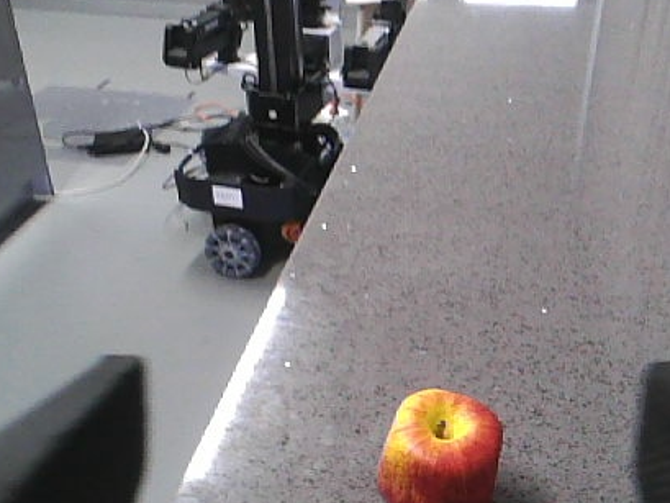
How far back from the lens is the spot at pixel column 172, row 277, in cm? approximately 223.0 cm
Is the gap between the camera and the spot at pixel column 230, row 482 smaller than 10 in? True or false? false
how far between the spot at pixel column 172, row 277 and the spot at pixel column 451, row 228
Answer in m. approximately 1.582 m
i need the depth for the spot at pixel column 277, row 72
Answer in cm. approximately 224.8 cm
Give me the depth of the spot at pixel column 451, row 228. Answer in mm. approximately 746 mm
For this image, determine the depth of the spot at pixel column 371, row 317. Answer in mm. approximately 637 mm
